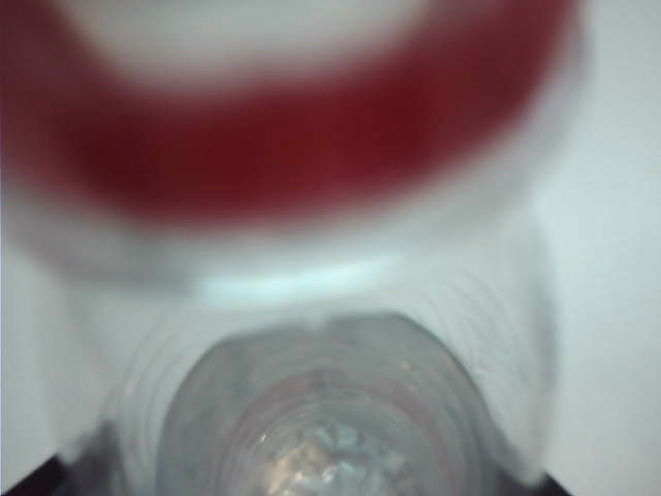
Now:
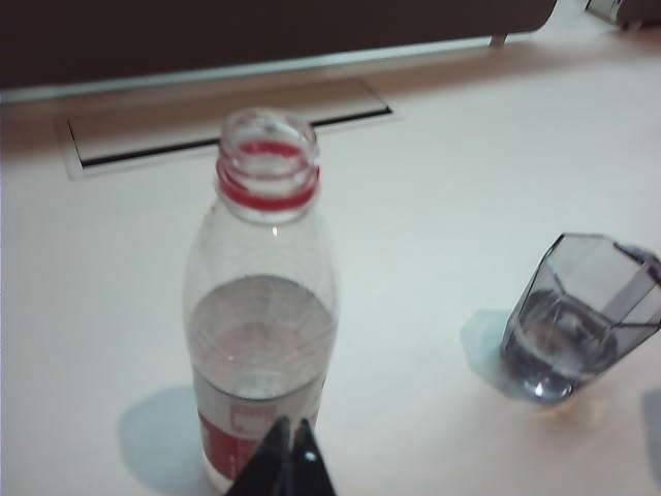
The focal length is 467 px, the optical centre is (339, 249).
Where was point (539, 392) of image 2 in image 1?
out of view
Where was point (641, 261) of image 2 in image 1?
out of view
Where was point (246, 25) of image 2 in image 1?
out of view
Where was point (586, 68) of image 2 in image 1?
out of view
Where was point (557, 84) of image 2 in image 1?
out of view
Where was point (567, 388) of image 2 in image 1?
out of view
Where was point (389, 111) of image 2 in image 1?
out of view
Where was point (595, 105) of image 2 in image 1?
out of view
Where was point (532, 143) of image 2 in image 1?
out of view
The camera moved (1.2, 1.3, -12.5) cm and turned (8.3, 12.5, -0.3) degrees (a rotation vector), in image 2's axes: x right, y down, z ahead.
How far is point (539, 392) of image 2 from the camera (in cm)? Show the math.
In image 1: out of view, so can't triangulate
Depth by eye ≈ 34.9 cm
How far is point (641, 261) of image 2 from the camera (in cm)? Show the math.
In image 1: out of view, so can't triangulate
Depth by eye ≈ 33.4 cm
